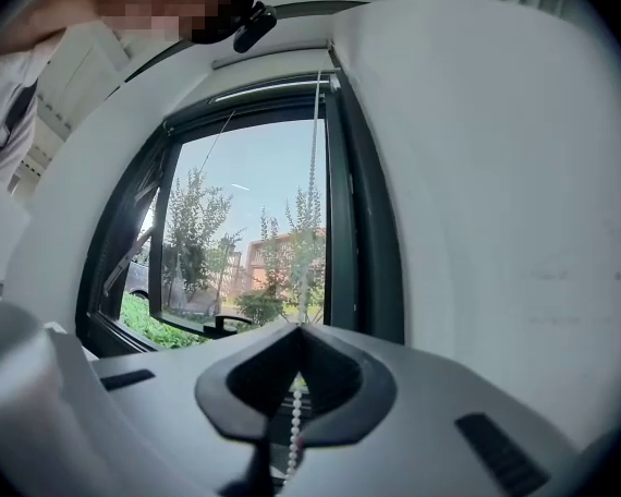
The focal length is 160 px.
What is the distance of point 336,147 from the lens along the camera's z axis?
1.012 ft

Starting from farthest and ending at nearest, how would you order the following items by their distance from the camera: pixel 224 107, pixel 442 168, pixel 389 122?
pixel 224 107 → pixel 389 122 → pixel 442 168

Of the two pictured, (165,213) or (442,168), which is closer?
(442,168)

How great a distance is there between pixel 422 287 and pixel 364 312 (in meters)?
0.086

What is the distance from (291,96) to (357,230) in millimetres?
504

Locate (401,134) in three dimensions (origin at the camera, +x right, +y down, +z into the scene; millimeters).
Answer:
(113, -137, 162)

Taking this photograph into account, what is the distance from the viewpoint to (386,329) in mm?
165

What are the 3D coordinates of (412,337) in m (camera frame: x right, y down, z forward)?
(0.107, 0.093, 0.147)

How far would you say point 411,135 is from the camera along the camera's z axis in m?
0.141

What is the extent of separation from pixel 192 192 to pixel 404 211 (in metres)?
0.653

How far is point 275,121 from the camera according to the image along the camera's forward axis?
1.567ft

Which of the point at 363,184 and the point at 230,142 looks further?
the point at 230,142

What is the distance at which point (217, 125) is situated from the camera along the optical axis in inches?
18.40

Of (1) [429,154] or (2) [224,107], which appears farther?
(2) [224,107]

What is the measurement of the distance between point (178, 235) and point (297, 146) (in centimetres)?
52.5

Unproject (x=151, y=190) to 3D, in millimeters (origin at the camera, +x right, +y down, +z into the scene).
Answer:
(-616, -223, 454)

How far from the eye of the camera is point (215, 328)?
436 millimetres

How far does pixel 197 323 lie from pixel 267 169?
559mm

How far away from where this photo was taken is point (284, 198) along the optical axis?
0.462m

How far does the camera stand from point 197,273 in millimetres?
468

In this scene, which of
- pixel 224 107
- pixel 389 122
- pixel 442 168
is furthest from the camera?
pixel 224 107

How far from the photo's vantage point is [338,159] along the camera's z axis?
295 mm

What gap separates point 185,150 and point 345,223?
0.754 m
